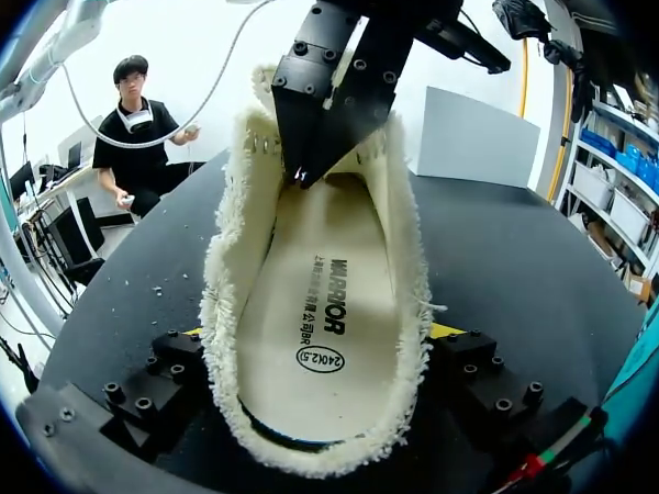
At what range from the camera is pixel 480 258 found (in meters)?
0.172

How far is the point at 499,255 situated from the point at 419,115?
234mm

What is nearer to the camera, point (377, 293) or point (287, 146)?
point (287, 146)

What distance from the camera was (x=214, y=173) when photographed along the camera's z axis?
1.087ft

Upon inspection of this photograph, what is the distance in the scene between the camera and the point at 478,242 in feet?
0.628

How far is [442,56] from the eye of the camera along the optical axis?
853mm

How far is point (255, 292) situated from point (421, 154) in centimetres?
31.4

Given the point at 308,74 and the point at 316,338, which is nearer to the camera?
the point at 308,74

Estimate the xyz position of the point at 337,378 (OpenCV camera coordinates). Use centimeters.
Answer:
(0.3, 4.7, 7.4)

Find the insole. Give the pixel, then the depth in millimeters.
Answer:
(315, 307), 102 millimeters

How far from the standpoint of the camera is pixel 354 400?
0.219 feet

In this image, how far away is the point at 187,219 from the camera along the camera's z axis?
21.3 centimetres

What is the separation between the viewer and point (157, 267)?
151 millimetres

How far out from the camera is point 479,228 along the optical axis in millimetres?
211

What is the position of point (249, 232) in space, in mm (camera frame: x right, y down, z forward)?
(-34, -6, 95)

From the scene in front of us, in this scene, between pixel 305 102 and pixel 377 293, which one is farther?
pixel 377 293

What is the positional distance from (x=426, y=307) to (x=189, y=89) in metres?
1.773

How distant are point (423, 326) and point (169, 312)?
5.64 inches
